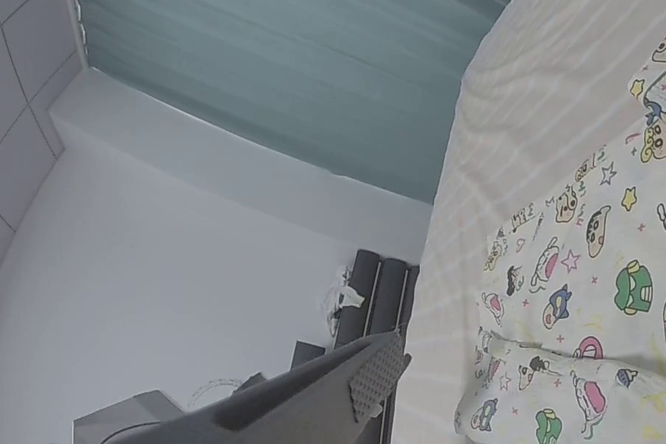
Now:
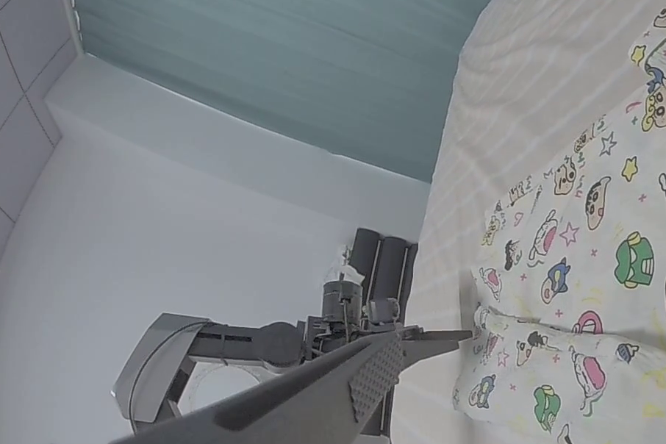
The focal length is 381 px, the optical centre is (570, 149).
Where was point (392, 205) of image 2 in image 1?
[392, 226]
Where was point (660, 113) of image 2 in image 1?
[658, 145]
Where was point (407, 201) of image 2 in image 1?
[408, 222]
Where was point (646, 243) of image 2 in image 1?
[645, 271]
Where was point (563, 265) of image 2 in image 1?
[564, 291]
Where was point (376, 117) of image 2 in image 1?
[378, 139]
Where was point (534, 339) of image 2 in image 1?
[536, 364]
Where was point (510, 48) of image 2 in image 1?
[512, 75]
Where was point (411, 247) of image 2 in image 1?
[411, 269]
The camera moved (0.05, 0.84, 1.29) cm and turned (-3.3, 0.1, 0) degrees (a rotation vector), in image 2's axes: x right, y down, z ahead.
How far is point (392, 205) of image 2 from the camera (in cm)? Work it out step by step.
In image 1: (392, 226)
Lens distortion: too large to triangulate
Depth ≈ 238.3 cm
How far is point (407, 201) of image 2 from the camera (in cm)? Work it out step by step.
In image 1: (408, 222)
Lens distortion: too large to triangulate
Depth ≈ 245.8 cm
